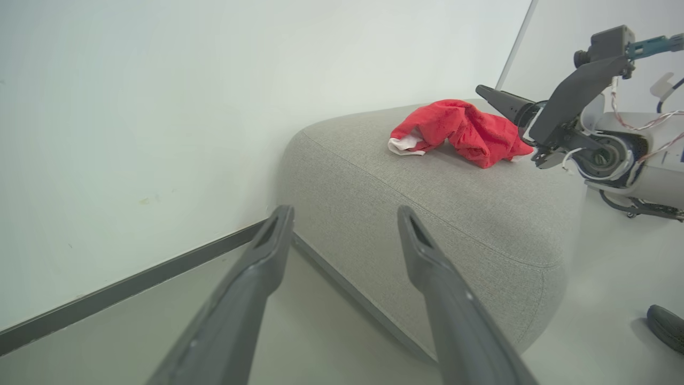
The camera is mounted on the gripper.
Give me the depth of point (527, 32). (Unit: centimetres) Roughly 104.6 centimetres.
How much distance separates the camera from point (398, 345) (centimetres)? Roughly 54.1 centimetres.
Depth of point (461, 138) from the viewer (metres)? Roughly 0.443 metres.
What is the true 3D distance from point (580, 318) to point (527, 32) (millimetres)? Roughly 1108 millimetres.
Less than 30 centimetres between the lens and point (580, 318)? No.
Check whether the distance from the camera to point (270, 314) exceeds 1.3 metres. No.
